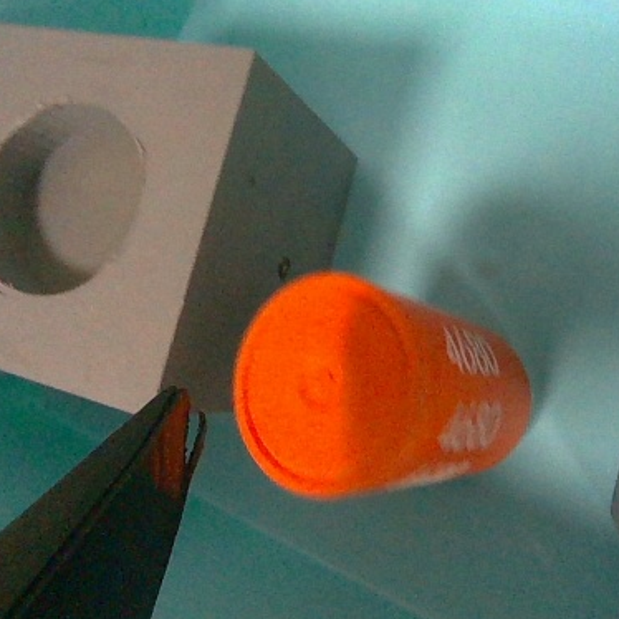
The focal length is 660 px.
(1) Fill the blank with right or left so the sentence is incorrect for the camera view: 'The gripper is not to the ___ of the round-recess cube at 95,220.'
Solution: right
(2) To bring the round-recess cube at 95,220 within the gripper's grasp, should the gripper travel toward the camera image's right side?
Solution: no
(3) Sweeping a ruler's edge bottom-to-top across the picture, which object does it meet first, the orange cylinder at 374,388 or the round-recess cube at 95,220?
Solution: the orange cylinder
